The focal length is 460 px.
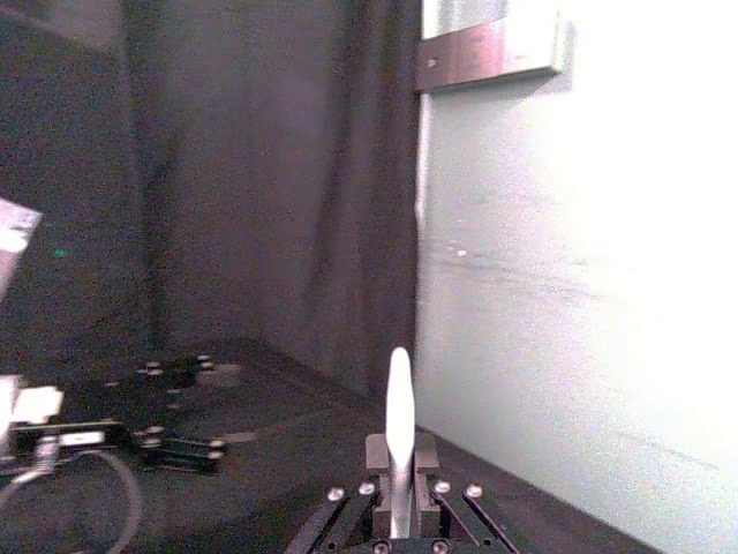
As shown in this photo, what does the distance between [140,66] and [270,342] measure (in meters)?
0.524

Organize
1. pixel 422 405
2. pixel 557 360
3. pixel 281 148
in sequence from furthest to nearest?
pixel 422 405 → pixel 281 148 → pixel 557 360

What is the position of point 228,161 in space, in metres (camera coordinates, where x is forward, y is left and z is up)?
(0.782, 0.241, 0.202)

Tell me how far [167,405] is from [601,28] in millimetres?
733

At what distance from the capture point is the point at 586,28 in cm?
66.1

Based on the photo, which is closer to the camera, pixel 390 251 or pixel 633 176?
pixel 633 176

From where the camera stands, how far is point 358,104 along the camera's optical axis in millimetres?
853

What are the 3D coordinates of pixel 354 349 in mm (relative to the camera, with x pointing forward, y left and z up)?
(952, 29, -148)

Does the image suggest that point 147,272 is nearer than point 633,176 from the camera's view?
No

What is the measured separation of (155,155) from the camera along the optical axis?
0.722m

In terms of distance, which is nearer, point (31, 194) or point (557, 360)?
point (31, 194)

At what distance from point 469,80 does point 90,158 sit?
0.616 meters

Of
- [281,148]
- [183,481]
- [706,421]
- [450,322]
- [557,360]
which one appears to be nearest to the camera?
[183,481]

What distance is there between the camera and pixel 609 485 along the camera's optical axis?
703mm

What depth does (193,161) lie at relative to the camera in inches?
29.73

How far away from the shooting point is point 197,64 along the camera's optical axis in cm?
71.7

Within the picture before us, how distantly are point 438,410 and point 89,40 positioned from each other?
0.870 m

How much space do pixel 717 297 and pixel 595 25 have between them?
415mm

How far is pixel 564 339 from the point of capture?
28.87 inches

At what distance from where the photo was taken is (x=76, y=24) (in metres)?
0.623

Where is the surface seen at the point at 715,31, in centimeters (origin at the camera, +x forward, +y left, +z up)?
(55.5, -42.7, 30.3)

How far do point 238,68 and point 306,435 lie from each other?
592 mm

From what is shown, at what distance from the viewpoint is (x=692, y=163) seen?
58.6cm
